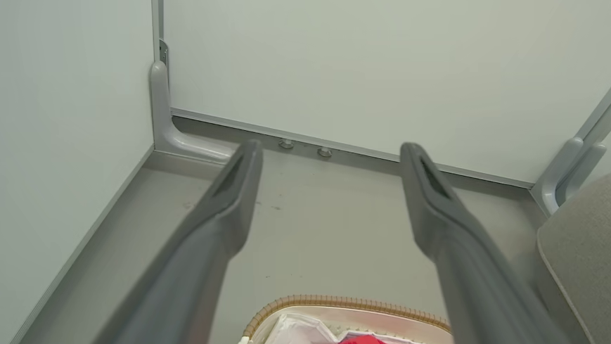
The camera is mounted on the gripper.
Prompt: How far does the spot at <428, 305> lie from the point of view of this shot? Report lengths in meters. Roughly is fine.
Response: ~0.64 meters

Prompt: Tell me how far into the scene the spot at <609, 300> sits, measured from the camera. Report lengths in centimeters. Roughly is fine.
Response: ~49 centimeters

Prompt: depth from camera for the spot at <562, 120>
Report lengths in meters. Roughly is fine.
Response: ~0.74 meters

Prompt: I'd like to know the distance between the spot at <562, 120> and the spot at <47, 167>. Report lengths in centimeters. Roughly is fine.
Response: ~95 centimeters

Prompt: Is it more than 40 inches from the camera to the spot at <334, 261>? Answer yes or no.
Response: no

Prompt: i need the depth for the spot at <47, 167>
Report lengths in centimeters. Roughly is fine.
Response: ~38 centimeters

